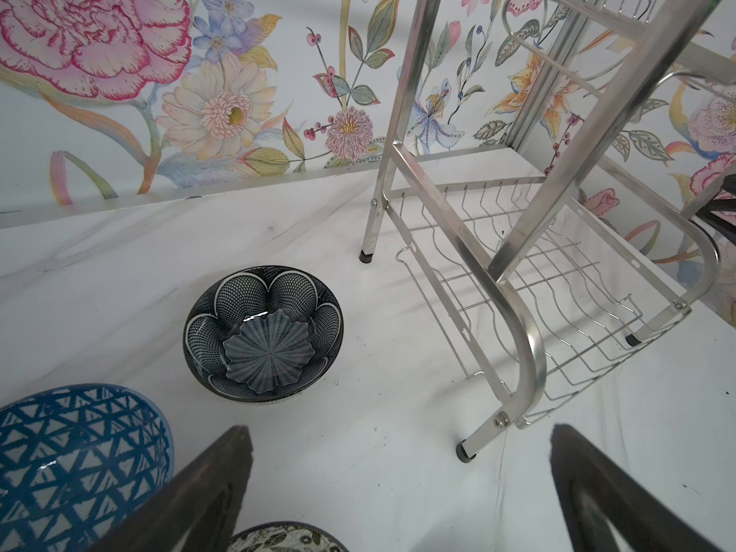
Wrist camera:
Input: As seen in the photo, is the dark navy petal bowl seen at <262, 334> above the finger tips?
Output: yes
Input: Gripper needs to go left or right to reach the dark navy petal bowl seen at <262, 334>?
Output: left
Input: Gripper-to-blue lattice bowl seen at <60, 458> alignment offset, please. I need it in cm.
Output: 21.5 to the left; 10.2 down
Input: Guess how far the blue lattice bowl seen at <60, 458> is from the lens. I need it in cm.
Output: 19.6
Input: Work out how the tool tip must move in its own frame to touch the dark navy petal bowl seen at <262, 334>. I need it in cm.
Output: 12.4 to the left; 9.0 down; 16.8 forward
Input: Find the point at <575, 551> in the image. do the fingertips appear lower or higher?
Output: higher
